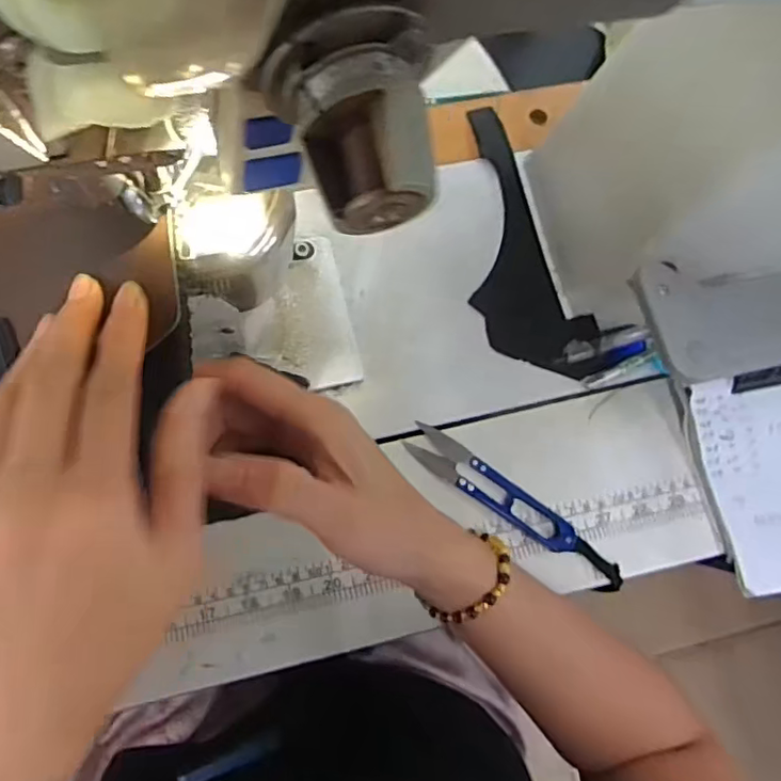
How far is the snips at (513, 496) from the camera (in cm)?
39.8
